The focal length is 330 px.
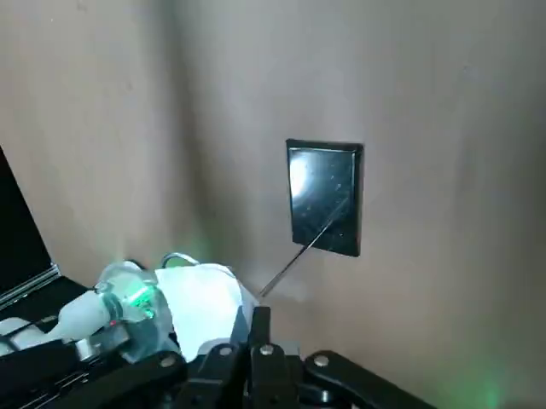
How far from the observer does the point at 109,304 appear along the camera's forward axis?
0.952 meters

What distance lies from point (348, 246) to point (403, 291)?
0.409 feet

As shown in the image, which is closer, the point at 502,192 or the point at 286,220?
the point at 502,192

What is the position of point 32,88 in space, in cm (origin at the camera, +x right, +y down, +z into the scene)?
(-69.7, -34.1, 94.6)

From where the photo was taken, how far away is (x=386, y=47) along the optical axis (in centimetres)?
44.1

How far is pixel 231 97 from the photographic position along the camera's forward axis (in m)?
0.605

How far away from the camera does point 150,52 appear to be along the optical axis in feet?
2.169

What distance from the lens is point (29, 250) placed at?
1.415m

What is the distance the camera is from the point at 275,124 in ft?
1.905

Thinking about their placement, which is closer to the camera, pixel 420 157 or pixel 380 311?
pixel 420 157

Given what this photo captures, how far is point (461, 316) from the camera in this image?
0.546 meters

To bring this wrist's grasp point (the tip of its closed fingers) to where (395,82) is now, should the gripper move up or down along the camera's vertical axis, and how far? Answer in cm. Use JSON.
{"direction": "up", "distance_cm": 22.6}

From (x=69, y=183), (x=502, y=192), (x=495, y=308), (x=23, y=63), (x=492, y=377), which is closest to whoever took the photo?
(x=502, y=192)

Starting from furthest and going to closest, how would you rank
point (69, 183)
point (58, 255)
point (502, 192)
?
point (58, 255)
point (69, 183)
point (502, 192)

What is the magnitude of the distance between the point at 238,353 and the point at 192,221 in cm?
73.2

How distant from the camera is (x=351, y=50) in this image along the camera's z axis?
0.466 m

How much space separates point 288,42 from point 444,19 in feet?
0.708

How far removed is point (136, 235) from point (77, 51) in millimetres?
503

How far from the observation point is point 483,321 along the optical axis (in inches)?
20.84

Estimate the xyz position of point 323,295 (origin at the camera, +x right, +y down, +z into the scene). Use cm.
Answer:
(10.3, 18.6, 68.7)

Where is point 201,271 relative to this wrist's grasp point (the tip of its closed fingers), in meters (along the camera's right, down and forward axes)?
(-0.031, -0.018, 0.027)

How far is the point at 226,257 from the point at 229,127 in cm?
32.6

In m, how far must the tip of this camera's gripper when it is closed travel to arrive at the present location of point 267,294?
0.642

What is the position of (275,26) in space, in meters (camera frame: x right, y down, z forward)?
(0.003, -0.278, 0.508)

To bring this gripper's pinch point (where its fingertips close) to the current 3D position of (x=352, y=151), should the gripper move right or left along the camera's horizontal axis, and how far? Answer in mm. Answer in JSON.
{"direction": "right", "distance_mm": 131}

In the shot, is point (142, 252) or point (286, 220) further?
point (142, 252)

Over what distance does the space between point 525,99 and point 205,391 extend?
474 mm
